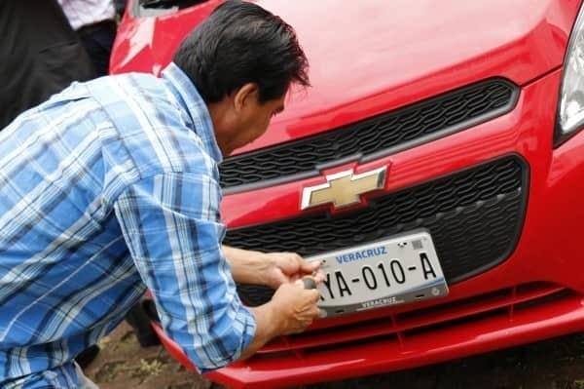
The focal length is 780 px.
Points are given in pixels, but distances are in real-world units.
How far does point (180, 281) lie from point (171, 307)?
73 millimetres

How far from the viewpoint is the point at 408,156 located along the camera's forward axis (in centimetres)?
210

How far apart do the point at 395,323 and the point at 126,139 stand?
116cm

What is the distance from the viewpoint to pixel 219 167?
7.73ft

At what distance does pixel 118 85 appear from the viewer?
156cm

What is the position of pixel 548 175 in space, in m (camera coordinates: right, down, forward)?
(0.67, -0.05, 2.05)

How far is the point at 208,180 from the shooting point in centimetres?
146

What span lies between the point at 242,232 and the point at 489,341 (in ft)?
2.52

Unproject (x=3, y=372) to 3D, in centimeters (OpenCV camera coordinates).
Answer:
(-61, 38, 167)

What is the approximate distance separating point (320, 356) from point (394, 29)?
3.31ft

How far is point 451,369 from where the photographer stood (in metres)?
2.73

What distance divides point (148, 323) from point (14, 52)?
1.24m

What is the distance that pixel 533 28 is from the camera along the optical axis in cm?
211

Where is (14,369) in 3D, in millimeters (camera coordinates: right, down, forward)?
(-593, 374, 1666)

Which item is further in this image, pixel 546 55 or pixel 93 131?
pixel 546 55

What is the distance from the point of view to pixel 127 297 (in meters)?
1.76

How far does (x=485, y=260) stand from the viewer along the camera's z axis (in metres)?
2.15

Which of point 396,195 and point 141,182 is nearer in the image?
point 141,182

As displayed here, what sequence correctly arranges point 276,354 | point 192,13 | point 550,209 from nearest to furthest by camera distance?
point 550,209 → point 276,354 → point 192,13

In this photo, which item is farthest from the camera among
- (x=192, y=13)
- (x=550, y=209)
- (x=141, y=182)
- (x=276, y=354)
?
(x=192, y=13)

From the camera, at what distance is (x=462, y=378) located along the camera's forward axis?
8.75 feet

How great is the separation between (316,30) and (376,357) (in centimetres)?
102

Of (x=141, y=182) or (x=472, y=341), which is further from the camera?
(x=472, y=341)
